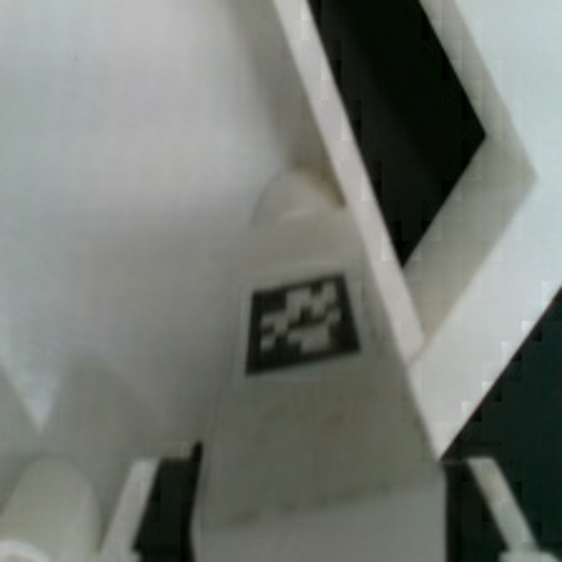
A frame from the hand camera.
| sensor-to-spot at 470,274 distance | 11 cm. |
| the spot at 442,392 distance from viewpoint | 12 cm. |
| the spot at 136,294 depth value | 14 cm. |
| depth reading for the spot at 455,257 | 12 cm. |
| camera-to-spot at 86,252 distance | 14 cm. |
